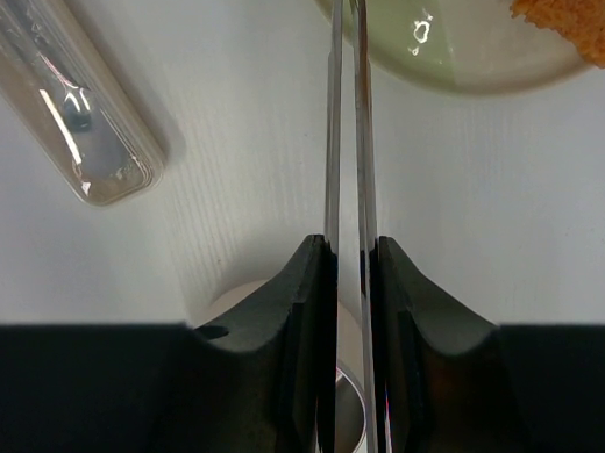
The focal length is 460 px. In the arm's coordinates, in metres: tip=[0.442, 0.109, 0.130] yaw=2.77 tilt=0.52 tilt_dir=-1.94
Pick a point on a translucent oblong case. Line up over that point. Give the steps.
Translucent oblong case: pixel (66, 90)
Where the gripper would land: (353, 150)
Offset right in the picture ≈ -0.145 m
Offset up in the picture ≈ 0.039 m
Picture right, in the arm's axes = (cos(yaw), sin(yaw)) = (cos(2.77), sin(2.77)) = (-0.932, 0.363)
Picture up, in the arm's axes = (-sin(yaw), cos(yaw)) = (-0.363, -0.932)
Move = offset right · picture right + offset up · picture up = -0.145 · (-0.932, 0.363) + 0.039 · (-0.363, -0.932) = (0.121, -0.089) m
Target = tip + move = (0.442, 0.109) + (0.121, -0.089) = (0.563, 0.020) m
Length of the move = √(0.121² + (-0.089)²) = 0.150 m
Lined up already (within 0.02 m)? 0.150 ≥ 0.02, so no
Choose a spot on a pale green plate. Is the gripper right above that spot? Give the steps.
Pale green plate: pixel (445, 49)
Where the gripper would land: (353, 150)
Offset right in the picture ≈ 0.047 m
Offset up in the picture ≈ 0.056 m
Picture right, in the arm's axes = (cos(yaw), sin(yaw)) = (cos(2.77), sin(2.77)) = (-0.932, 0.363)
Picture up, in the arm's axes = (-sin(yaw), cos(yaw)) = (-0.363, -0.932)
Move = offset right · picture right + offset up · picture up = 0.047 · (-0.932, 0.363) + 0.056 · (-0.363, -0.932) = (-0.064, -0.035) m
Target = tip + move = (0.442, 0.109) + (-0.064, -0.035) = (0.378, 0.074) m
Length of the move = √((-0.064)² + (-0.035)²) = 0.073 m
Lined up (within 0.02 m)? 0.073 ≥ 0.02, so no
